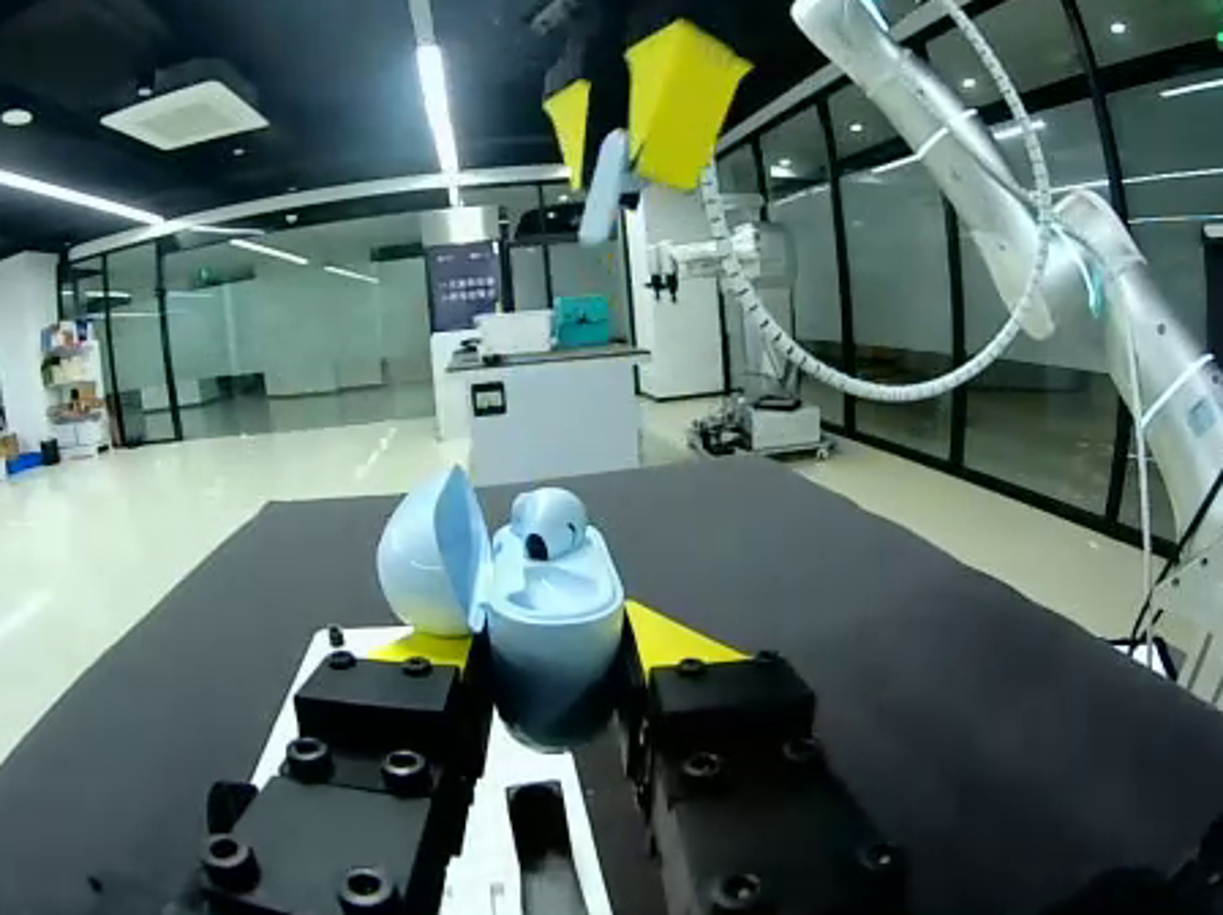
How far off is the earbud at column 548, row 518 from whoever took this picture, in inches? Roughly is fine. 4
